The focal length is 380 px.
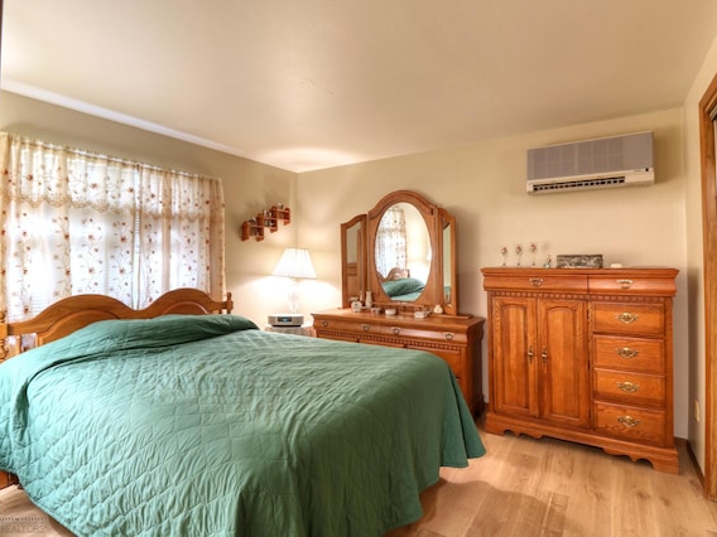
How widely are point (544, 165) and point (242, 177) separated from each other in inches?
111

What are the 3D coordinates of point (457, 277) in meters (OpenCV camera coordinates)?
(0.94, 0.09, 3.57)

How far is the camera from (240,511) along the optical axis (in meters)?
1.09

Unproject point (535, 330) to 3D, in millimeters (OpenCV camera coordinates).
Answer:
(1310, 461, 2757)

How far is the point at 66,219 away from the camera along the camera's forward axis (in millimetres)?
2677

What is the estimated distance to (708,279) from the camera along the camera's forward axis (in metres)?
1.96

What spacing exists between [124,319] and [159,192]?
1058mm

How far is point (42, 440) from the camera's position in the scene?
5.85 feet

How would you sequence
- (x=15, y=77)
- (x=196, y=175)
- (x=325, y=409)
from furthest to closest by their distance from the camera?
(x=196, y=175)
(x=15, y=77)
(x=325, y=409)

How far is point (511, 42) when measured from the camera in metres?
1.86

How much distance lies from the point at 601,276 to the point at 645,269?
248mm

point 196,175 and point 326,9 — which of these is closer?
point 326,9

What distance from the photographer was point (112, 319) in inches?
110

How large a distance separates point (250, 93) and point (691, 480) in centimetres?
361

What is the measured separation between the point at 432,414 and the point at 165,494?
1257 mm

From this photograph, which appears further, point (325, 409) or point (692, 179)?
point (692, 179)

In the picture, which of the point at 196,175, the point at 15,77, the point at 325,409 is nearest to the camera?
the point at 325,409

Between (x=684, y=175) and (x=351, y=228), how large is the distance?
2.81 m

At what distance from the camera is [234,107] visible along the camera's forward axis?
2713 millimetres

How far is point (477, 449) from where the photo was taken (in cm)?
222

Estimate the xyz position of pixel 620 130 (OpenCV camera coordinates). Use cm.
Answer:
(200, -105, 283)

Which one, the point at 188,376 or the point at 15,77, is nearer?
the point at 188,376

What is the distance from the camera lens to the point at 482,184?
343 centimetres
